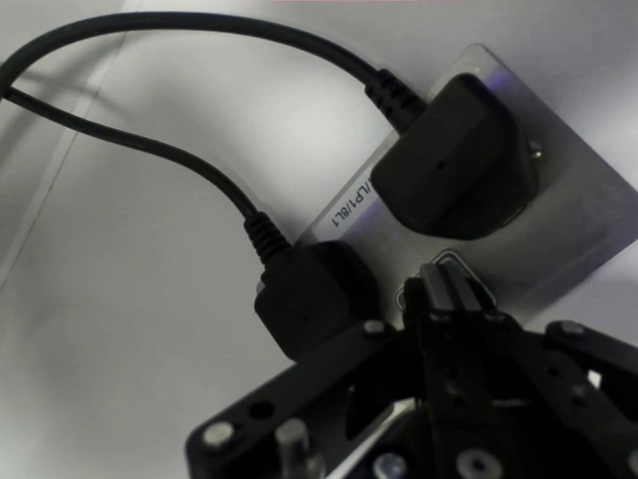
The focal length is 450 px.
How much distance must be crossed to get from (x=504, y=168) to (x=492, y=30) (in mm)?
55

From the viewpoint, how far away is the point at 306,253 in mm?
183

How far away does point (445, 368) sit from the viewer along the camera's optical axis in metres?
0.095

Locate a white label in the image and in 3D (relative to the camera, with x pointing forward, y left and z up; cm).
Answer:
[353, 207], at (19.1, -1.5, 1.4)

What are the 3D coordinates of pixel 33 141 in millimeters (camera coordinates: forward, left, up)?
(286, 170, 59)

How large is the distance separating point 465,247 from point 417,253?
19mm

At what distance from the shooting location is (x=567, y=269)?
0.148 metres

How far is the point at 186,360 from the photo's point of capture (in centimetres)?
26.3

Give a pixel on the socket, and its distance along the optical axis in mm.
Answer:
(557, 232), 149 mm

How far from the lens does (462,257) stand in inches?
6.60

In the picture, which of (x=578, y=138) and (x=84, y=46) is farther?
(x=84, y=46)

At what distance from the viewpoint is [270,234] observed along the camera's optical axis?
0.200 m

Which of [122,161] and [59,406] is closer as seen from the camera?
[122,161]

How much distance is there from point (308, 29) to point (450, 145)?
0.301 feet

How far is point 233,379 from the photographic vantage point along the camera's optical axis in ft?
0.799

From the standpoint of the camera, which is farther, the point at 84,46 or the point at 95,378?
the point at 95,378

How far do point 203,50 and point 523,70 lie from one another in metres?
0.151

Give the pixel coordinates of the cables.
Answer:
(157,19)

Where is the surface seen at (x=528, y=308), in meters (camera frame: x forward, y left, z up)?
(0.156, -0.074, -0.024)

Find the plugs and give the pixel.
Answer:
[457,159]

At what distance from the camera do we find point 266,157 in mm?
214
